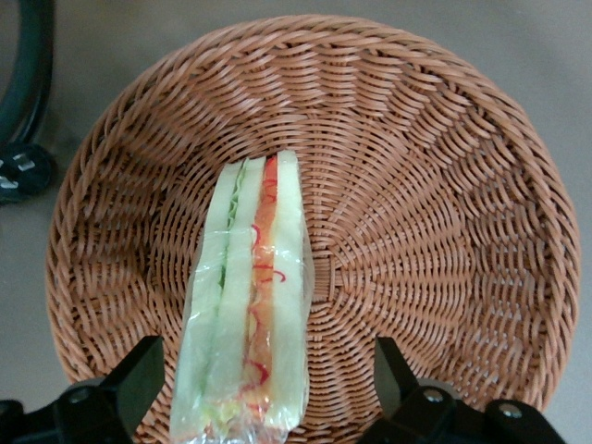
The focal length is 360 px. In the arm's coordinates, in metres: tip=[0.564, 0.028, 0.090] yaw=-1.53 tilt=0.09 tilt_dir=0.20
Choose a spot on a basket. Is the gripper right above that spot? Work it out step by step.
Basket: at (440, 219)
Going straight down, the gripper lands at: (271, 341)
Gap right in the picture ≈ 0.103 m
Gap up in the picture ≈ 0.051 m
Picture right, in the arm's axes = (cos(yaw), sin(yaw)) = (cos(-1.53), sin(-1.53)) = (0.041, -0.999)
Picture up, in the arm's axes = (-sin(yaw), cos(yaw)) = (0.999, 0.041)
Move = gap right × picture right + gap up × picture up = 0.103 × (0.041, -0.999) + 0.051 × (0.999, 0.041) = (0.055, -0.101) m
New position = tip + move = (0.564, 0.028) + (0.055, -0.101) = (0.619, -0.073) m
Distance to move = √(0.055² + (-0.101)²) = 0.115 m
Lined up (within 0.02 m)? 0.115 ≥ 0.02, so no
